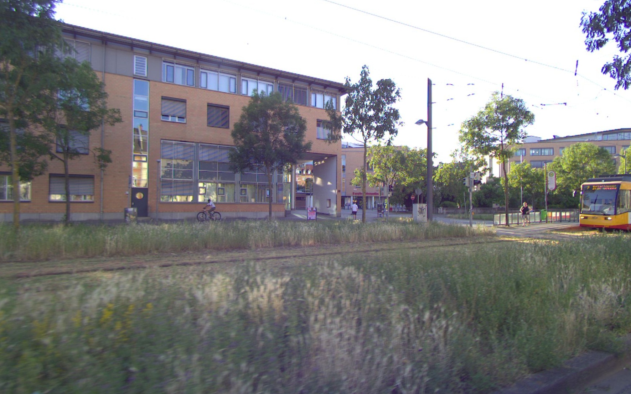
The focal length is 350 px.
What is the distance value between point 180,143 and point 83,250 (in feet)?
73.3

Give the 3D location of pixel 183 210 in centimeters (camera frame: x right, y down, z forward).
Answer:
(-1137, 110, 3057)

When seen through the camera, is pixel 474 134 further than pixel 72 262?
Yes

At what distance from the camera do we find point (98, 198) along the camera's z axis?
2747 cm

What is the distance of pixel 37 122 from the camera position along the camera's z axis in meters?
21.6

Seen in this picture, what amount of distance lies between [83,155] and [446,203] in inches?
1826

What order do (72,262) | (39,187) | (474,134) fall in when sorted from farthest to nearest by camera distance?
(39,187)
(474,134)
(72,262)

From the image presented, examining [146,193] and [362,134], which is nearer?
[362,134]

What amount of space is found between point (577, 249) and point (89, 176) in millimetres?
30473

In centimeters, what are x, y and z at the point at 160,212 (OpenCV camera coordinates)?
(-1295, 124, 2966)

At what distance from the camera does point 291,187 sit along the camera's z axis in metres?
48.1

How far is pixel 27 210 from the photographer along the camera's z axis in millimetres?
25362

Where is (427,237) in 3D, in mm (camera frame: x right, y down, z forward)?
(4836, 1712, 15105)

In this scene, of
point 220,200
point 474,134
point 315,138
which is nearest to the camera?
point 474,134

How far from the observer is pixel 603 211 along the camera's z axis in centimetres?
2034

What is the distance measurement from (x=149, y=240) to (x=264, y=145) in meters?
15.3

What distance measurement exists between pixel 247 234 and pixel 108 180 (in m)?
21.1

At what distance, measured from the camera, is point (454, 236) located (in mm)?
15823

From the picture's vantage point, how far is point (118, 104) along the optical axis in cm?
2820

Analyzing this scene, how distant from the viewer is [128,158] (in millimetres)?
28496

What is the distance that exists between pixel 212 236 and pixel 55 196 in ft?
72.8

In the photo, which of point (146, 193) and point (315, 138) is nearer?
point (146, 193)

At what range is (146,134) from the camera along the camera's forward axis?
29289 millimetres
